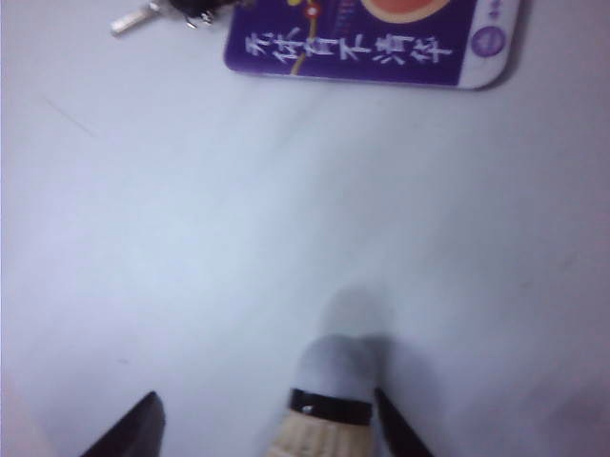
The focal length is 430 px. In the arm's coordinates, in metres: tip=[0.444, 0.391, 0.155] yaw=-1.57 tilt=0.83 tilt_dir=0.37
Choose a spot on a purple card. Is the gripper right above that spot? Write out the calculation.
Purple card: pixel (420, 42)
Going straight down, the gripper lands at: (326, 377)
Offset right in the picture: about 0.029 m
Offset up in the picture: about 0.112 m
Picture right, in the arm's axes = (cos(yaw), sin(yaw)) = (cos(-1.57), sin(-1.57)) = (0.001, -1.000)
Picture up, in the arm's axes = (-sin(yaw), cos(yaw)) = (1.000, 0.001)
Move = offset right * picture right + offset up * picture up = 0.029 * (0.001, -1.000) + 0.112 * (1.000, 0.001) = (0.112, -0.029) m
Target = tip + move = (0.444, 0.391) + (0.112, -0.029) = (0.556, 0.362) m
Distance to move = sqrt(0.112^2 + (-0.029)^2) = 0.116 m
Lined up (within 0.02 m)? 0.116 >= 0.02, so no
